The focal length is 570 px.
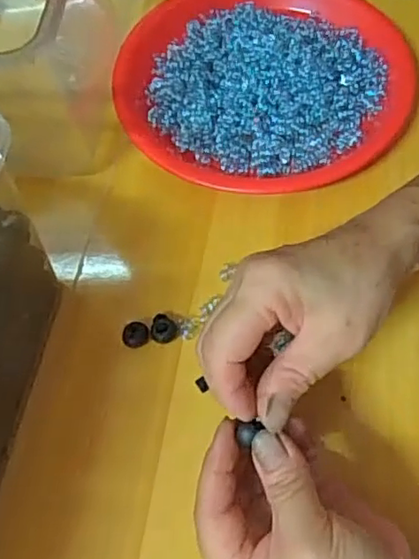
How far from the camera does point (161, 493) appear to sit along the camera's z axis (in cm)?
35.1

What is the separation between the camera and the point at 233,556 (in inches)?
10.79

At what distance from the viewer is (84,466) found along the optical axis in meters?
0.364

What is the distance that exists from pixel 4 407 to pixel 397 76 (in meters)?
0.350

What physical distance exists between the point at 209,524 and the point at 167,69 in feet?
1.077

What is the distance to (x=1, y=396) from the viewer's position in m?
0.346

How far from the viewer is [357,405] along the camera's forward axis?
0.352 metres

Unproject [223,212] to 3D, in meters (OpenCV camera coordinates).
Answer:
(0.012, -0.047, 0.394)

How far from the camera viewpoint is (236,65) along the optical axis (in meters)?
0.448

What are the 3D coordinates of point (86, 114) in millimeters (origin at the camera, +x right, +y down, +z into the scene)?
(-92, -132, 467)

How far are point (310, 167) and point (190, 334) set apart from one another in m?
0.144

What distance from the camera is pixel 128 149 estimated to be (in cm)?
44.2

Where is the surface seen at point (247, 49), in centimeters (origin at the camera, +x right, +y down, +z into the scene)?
(3.2, -18.7, 45.0)

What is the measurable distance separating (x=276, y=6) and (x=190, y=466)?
38.1 cm

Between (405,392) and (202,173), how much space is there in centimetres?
19.9

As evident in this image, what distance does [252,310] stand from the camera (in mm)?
260

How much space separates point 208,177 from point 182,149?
42mm

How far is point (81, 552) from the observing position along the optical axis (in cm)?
34.4
